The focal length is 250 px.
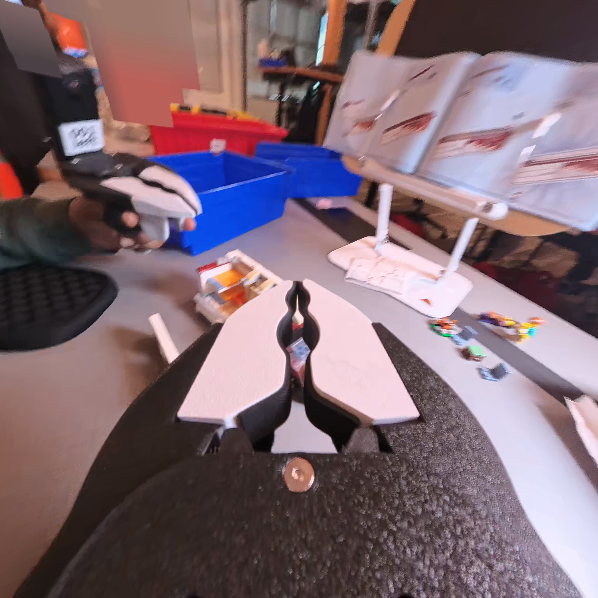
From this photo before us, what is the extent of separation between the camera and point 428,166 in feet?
1.05

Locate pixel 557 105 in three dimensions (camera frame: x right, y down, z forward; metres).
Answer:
(0.253, -0.189, 0.245)

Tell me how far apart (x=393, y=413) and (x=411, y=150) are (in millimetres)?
369

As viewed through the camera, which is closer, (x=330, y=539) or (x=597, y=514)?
(x=330, y=539)

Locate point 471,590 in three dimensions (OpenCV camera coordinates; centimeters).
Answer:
(2.5, 4.3, 3.7)

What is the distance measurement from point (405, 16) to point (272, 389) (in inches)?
20.43

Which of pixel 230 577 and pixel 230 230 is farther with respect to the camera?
pixel 230 230

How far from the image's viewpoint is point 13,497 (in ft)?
0.54

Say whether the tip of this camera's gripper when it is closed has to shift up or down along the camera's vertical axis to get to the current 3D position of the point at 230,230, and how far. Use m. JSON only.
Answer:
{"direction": "up", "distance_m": 0.118}

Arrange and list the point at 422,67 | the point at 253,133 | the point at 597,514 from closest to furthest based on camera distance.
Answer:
1. the point at 597,514
2. the point at 422,67
3. the point at 253,133

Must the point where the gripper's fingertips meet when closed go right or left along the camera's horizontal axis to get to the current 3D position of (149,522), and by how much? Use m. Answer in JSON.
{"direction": "left", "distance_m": 0.025}

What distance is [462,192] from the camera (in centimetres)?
29.8

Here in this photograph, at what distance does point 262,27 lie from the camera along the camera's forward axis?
4945mm

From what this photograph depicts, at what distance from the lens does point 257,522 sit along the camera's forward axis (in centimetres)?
4.3

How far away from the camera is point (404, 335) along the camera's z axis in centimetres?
33.4

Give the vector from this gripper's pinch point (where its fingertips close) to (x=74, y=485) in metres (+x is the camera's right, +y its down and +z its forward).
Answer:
(-0.156, 0.138, 0.030)

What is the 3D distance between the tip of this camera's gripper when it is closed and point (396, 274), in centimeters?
33.4

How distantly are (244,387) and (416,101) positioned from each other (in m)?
0.42

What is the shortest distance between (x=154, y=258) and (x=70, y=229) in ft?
0.36

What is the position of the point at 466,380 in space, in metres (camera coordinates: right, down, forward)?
(0.193, 0.094, 0.289)

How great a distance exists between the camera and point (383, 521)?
0.04 meters

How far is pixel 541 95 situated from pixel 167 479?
16.27 inches

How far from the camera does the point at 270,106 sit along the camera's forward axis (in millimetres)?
4882

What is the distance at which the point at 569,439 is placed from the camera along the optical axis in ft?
0.81

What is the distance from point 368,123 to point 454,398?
1.431ft

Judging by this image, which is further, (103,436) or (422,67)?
(422,67)

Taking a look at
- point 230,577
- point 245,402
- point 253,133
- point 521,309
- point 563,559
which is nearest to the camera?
point 230,577
